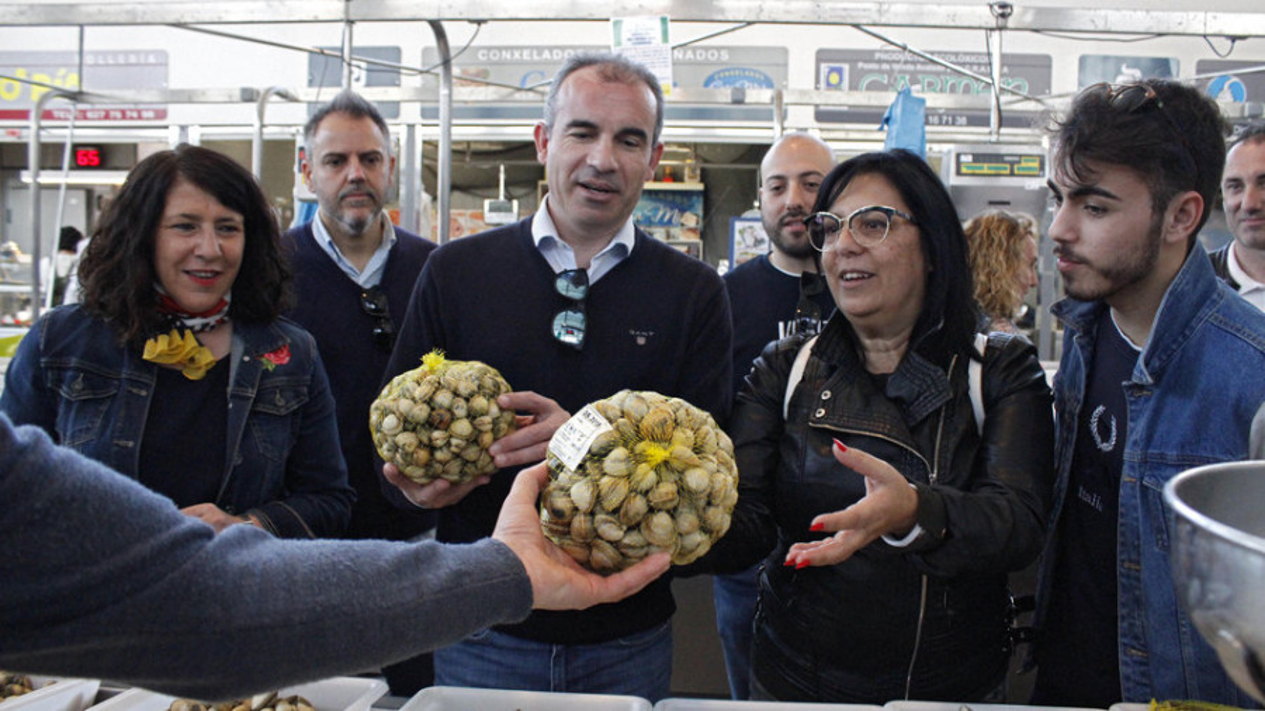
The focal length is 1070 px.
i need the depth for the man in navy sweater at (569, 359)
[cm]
142.5 cm
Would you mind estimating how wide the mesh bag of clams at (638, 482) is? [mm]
197 mm
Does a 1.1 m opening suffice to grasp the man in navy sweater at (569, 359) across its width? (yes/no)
Yes
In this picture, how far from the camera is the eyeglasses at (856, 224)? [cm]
136.1 cm
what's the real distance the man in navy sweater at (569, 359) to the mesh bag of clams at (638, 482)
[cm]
40.3 cm
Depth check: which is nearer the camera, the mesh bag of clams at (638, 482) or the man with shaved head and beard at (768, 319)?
The mesh bag of clams
